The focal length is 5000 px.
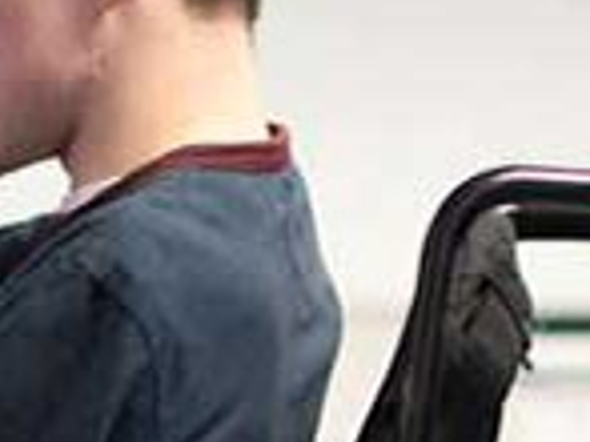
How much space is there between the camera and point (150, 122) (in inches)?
83.0

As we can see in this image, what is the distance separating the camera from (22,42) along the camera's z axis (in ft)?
6.92

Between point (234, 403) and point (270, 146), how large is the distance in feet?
0.46

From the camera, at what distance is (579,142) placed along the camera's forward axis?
579 cm

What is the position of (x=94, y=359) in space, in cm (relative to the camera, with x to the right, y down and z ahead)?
(-8, 5, 195)

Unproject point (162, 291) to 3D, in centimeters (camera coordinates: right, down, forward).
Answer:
(-5, 3, 195)

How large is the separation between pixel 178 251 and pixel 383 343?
3.59 meters

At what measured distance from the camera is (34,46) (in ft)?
6.92

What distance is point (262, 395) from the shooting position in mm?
2033

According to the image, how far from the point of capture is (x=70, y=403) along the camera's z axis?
6.37 ft

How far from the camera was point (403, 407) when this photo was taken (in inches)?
78.6

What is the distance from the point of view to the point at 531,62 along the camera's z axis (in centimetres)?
576

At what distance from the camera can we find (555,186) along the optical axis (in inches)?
79.1

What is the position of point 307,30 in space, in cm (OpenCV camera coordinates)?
(1, -22, 573)

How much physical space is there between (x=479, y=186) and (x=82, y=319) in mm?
177
